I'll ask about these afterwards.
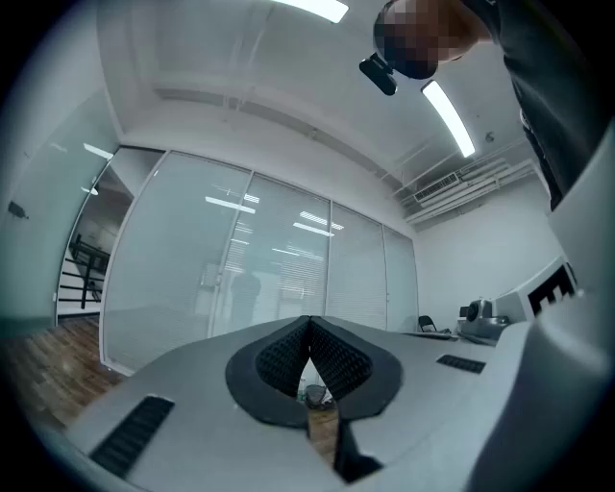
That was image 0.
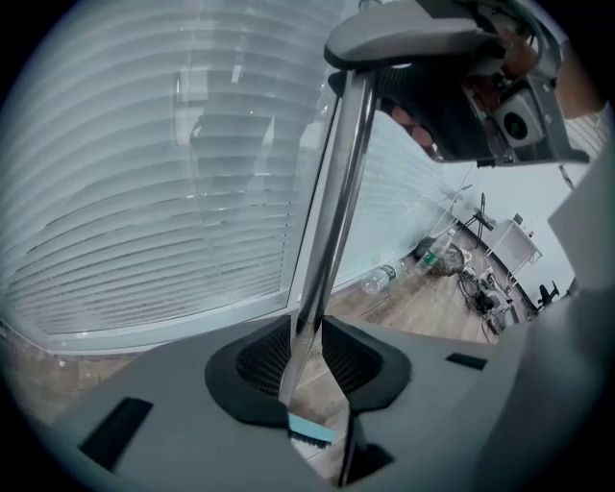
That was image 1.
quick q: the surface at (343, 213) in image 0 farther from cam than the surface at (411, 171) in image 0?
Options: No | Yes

No

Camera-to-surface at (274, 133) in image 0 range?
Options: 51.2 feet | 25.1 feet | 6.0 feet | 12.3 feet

6.0 feet

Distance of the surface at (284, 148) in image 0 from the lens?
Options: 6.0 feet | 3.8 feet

6.0 feet

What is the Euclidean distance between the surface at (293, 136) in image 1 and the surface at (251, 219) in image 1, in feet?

0.5 feet

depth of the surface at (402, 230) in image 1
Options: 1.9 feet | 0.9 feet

1.9 feet

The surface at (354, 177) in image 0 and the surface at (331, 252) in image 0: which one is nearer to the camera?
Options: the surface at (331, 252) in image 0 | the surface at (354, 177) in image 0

the surface at (331, 252) in image 0

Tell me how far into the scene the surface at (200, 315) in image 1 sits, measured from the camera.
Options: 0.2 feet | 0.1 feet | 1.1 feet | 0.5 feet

1.1 feet

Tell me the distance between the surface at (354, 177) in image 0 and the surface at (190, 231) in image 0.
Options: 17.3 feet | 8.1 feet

8.1 feet

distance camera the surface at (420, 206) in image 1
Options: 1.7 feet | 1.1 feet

1.7 feet

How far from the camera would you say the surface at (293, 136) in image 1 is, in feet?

0.6 feet

